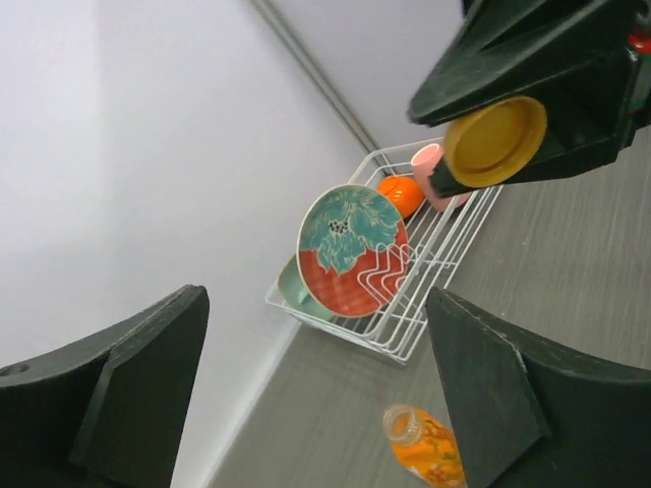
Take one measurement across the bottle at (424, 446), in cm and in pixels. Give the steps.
Actual size ≈ 6.0 cm
Opposite edges: (407, 469), (441, 424)
Apparent size = √((441 − 407)² + (469 − 424)²) = 56 px
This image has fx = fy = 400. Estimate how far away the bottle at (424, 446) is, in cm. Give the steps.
Distance = focal length × actual size / apparent size = 400 × 6.0 / 56 = 42.9 cm
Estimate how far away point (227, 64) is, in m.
0.788
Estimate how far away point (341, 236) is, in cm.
65.4
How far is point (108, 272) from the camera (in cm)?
64.1
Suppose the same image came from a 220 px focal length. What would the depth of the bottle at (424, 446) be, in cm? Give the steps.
Distance = focal length × actual size / apparent size = 220 × 6.0 / 56 = 23.6 cm
